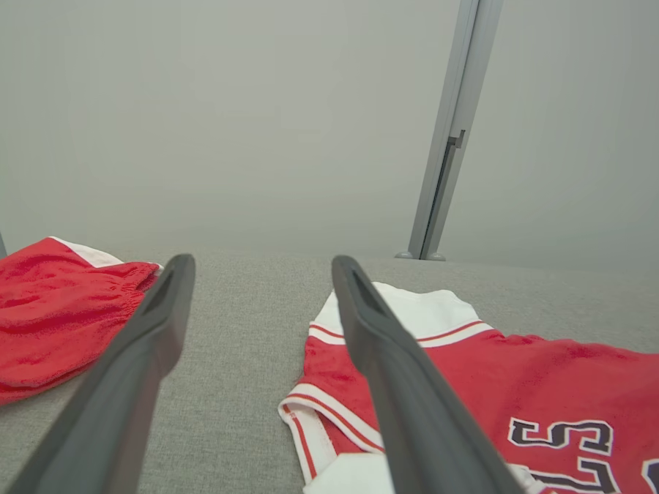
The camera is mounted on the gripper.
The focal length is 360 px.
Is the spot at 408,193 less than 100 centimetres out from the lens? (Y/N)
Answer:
Y
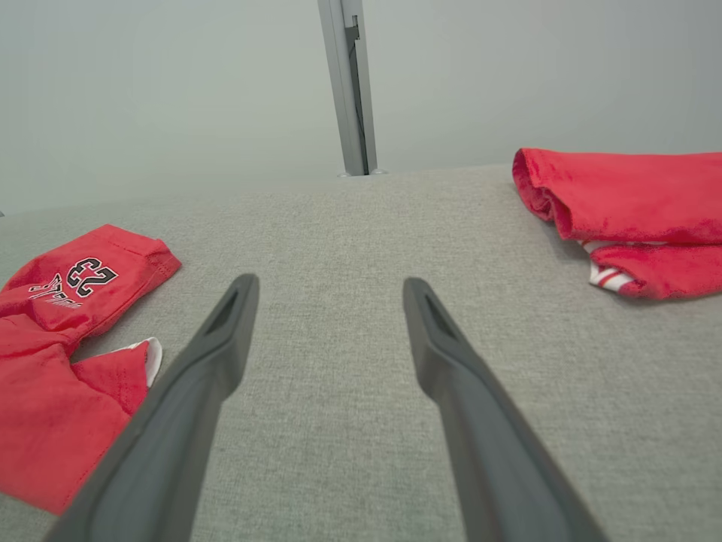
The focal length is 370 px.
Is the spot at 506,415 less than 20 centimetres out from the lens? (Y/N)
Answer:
Y
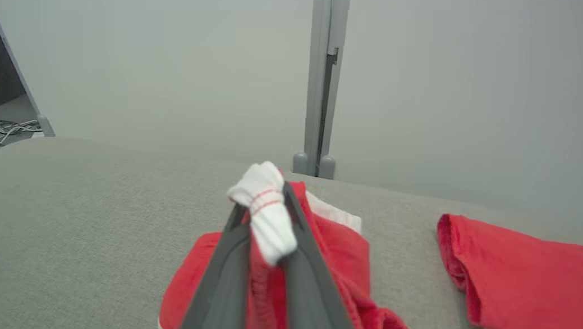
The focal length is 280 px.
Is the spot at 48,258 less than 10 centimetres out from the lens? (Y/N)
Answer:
N
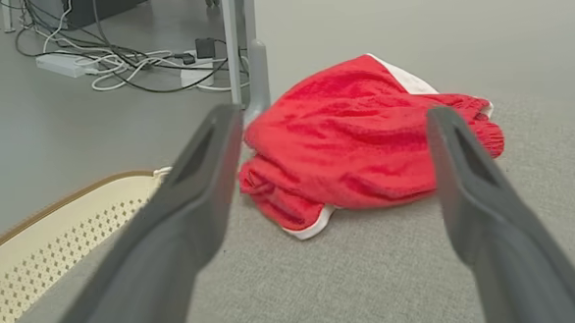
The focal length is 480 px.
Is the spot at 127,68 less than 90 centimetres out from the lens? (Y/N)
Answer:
N
